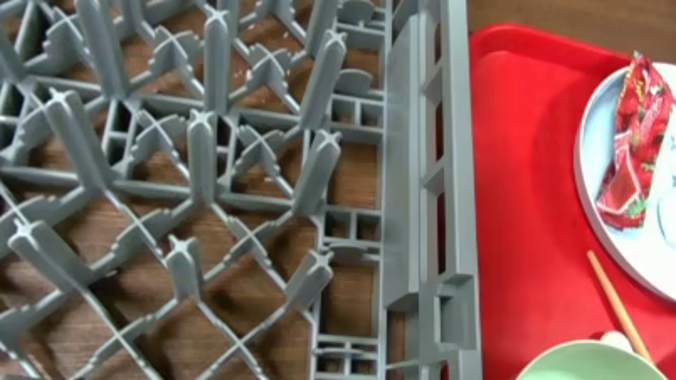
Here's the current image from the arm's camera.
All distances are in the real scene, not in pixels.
dist point (377, 316) to point (609, 36): 30.4 centimeters
farther one between point (574, 0) and point (377, 316): point (574, 0)
which nearer point (609, 36) vs point (621, 142): point (621, 142)
point (31, 182) depth from viewpoint: 28.3 centimeters
